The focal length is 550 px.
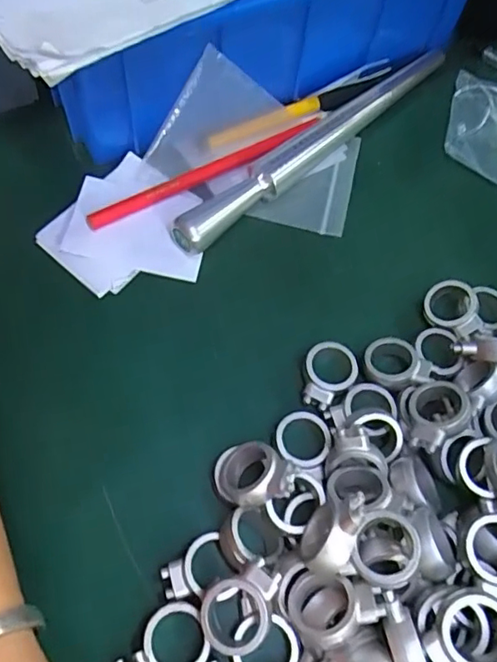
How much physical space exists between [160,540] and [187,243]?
14.7 cm

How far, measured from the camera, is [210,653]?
0.208 m

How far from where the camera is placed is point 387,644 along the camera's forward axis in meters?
0.198

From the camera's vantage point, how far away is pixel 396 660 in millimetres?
195

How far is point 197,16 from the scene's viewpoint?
256 millimetres

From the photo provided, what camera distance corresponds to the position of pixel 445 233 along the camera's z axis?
0.349 metres

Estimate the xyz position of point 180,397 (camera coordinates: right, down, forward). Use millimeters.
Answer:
(-33, 32, 263)

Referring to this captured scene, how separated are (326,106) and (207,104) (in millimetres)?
83

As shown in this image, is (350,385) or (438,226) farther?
(438,226)

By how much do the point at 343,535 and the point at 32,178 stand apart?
0.255 meters

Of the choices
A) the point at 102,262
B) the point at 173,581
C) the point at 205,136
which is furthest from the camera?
the point at 205,136

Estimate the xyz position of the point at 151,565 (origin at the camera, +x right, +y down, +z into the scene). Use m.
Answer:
(-0.040, 0.096, 0.226)

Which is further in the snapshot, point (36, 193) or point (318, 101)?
point (318, 101)

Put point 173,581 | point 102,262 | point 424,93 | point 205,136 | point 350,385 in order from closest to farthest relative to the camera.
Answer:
point 173,581 < point 350,385 < point 102,262 < point 205,136 < point 424,93

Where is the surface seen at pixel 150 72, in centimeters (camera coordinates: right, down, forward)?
(-4.9, -13.0, 27.3)

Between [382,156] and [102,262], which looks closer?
[102,262]

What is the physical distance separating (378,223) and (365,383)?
11.4 centimetres

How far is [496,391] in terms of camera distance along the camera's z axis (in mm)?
252

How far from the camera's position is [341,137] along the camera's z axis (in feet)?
1.096

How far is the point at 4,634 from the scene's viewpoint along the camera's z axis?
163 mm

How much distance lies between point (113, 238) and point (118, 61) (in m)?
0.089

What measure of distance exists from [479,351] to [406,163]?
148mm

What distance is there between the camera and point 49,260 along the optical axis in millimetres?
293
